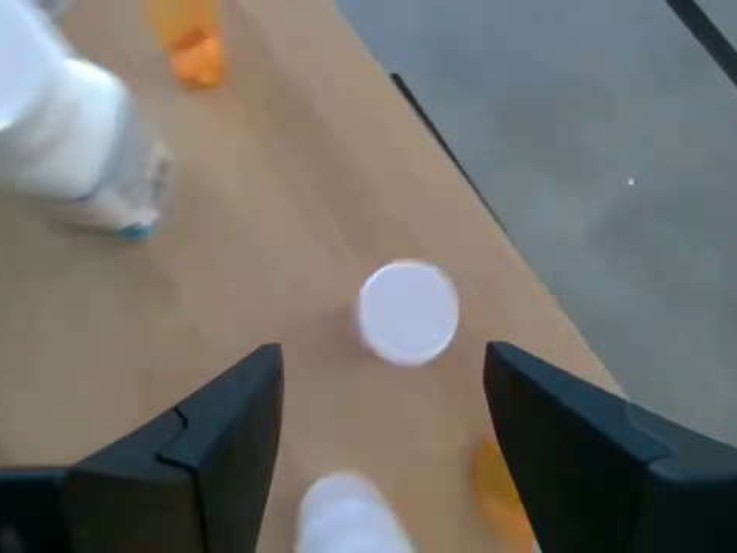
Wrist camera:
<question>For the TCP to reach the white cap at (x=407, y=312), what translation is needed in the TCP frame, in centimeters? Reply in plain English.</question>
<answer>1 centimeter to the right, 0 centimeters up and 2 centimeters forward, gripper frame.</answer>
